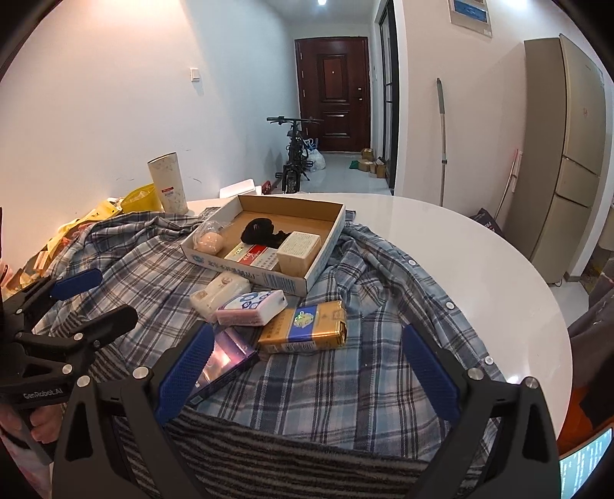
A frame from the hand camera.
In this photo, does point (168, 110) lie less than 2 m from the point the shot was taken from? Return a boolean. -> True
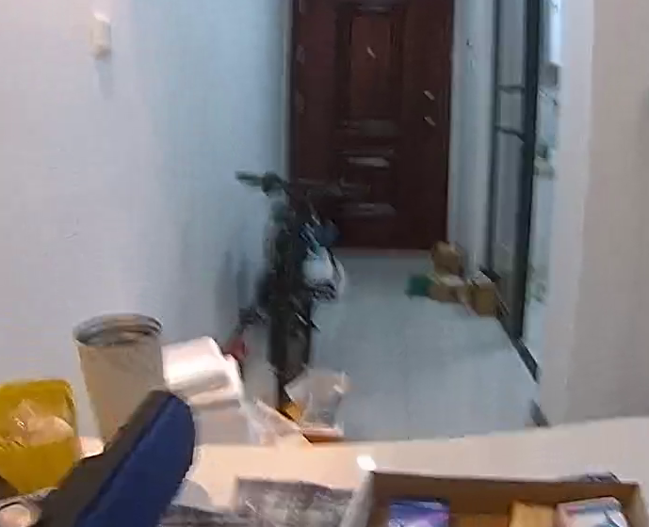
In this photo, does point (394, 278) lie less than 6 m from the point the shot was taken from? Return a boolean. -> True
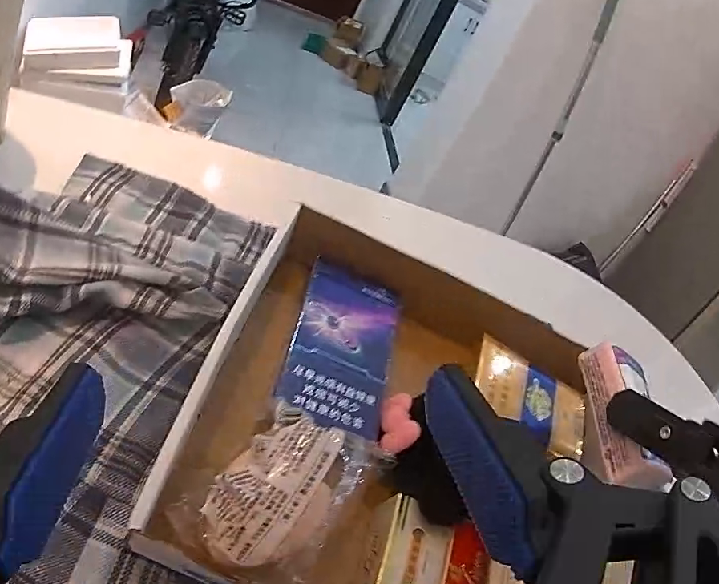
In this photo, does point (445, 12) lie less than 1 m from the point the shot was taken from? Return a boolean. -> False
